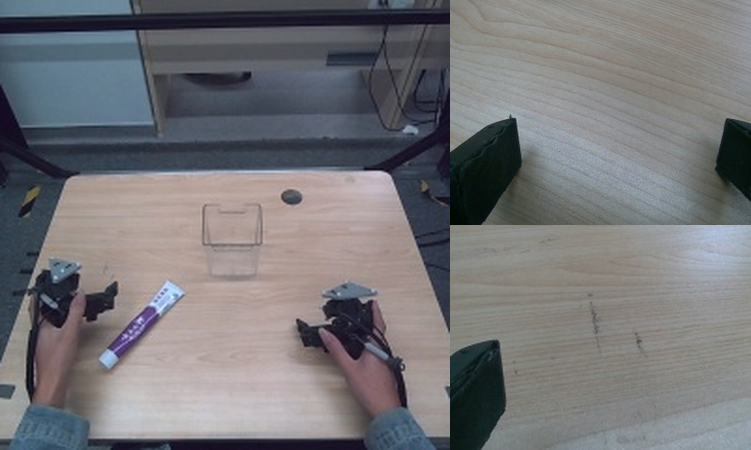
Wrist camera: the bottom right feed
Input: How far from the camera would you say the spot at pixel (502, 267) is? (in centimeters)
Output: 18.9 centimeters
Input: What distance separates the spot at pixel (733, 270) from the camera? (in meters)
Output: 0.188 meters
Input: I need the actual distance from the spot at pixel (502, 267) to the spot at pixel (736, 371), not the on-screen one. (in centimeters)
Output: 14.8 centimeters
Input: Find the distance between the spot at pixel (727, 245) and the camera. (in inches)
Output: 8.0 inches
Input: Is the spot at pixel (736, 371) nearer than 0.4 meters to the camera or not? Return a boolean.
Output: true
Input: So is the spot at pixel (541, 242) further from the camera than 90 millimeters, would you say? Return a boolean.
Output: true
